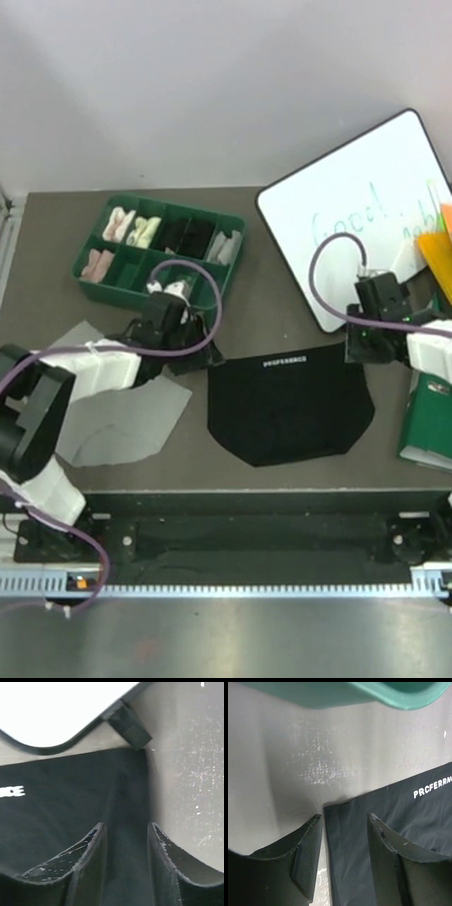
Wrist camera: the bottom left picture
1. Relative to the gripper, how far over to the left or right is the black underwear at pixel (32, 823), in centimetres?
About 7.9 centimetres to the left, I think.
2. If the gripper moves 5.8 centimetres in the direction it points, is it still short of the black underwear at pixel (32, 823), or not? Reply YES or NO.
NO
